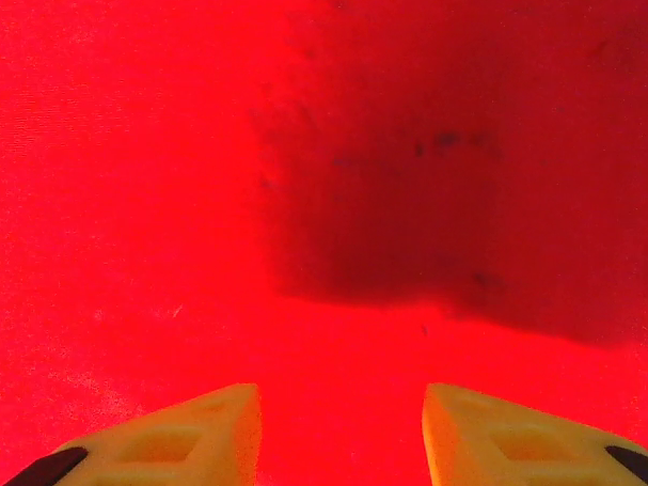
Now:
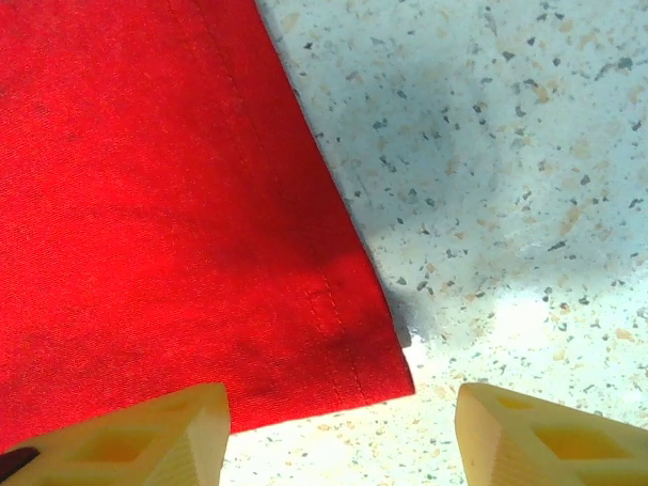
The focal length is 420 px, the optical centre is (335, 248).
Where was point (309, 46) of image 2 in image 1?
out of view
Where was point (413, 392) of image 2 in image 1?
out of view
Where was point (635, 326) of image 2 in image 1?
out of view
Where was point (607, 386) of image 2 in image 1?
out of view
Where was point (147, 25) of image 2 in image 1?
out of view
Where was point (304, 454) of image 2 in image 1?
out of view
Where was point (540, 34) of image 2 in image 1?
out of view
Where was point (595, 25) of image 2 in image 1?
out of view
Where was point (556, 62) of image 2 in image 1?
out of view
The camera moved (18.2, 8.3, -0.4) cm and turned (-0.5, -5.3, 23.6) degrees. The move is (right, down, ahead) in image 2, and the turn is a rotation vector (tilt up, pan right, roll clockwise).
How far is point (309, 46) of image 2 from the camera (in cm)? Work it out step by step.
In image 1: out of view, so can't triangulate
Depth ≈ 10.6 cm
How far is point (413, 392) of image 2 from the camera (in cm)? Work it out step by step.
In image 1: out of view, so can't triangulate
Depth ≈ 12.5 cm
